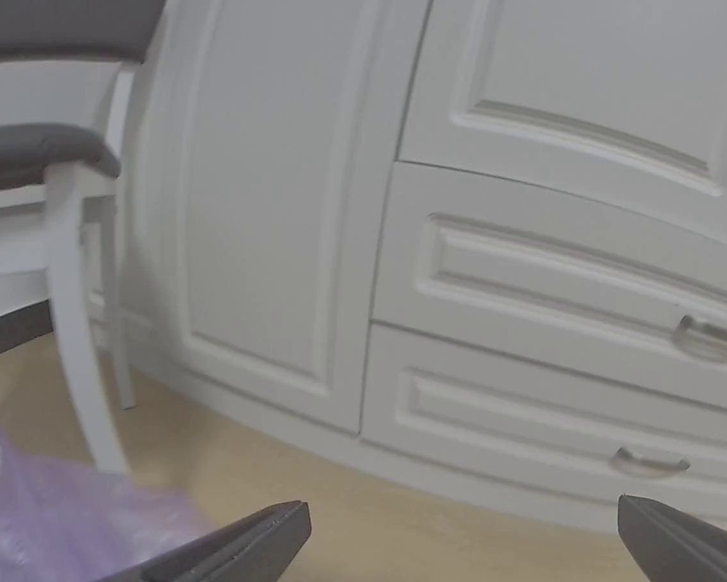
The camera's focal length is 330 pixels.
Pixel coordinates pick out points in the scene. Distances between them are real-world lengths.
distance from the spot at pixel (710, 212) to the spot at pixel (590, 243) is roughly 5.5 inches
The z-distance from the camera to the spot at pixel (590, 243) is 11.0 inches.
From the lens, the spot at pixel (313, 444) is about 20.4 inches away.
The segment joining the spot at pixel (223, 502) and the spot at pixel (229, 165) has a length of 18.1 inches.
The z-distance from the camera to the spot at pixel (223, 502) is 16.3 inches.
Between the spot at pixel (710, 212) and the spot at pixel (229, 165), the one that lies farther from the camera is the spot at pixel (229, 165).
